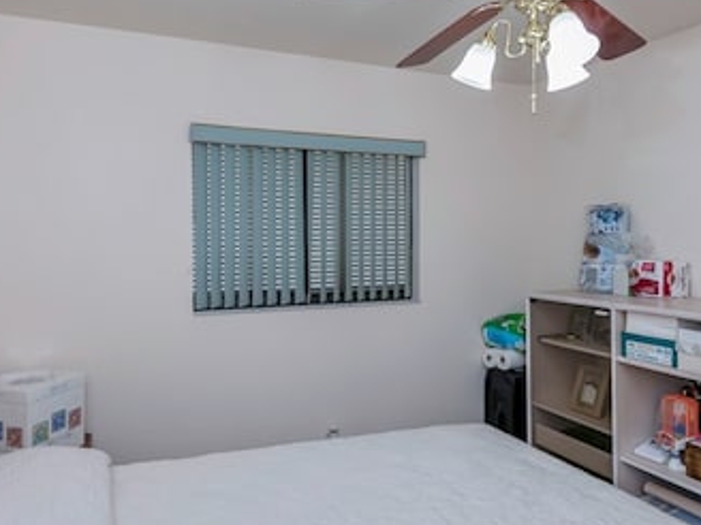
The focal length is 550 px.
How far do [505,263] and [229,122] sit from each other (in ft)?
5.99

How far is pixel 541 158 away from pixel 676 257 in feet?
3.46

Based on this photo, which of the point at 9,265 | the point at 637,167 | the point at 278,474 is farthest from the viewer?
the point at 637,167

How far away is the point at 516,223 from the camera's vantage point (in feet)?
11.1

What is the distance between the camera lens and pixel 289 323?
2.84 metres

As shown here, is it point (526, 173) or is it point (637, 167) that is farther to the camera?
point (526, 173)

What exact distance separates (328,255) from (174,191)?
2.82 feet

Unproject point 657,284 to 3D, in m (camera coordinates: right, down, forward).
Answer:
(1.40, 0.10, 2.52)

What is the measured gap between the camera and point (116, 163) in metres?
2.50

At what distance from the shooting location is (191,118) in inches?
103

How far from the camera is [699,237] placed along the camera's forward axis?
2495 millimetres

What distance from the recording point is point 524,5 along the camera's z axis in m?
1.46

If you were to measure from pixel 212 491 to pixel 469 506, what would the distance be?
0.79m

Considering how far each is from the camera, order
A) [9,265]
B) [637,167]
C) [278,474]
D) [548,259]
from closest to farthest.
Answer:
[278,474] < [9,265] < [637,167] < [548,259]

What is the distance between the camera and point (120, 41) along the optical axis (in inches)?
98.2

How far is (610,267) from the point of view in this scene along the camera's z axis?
2.70 metres

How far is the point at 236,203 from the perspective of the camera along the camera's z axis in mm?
2736

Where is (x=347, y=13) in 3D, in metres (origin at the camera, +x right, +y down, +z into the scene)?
(-0.01, -1.06, 2.31)

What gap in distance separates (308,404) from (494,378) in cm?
107

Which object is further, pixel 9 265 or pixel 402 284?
pixel 402 284

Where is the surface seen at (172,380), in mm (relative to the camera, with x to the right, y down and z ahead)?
(-857, 567, 2613)

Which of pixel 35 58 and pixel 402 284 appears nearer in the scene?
pixel 35 58

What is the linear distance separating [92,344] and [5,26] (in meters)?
1.43
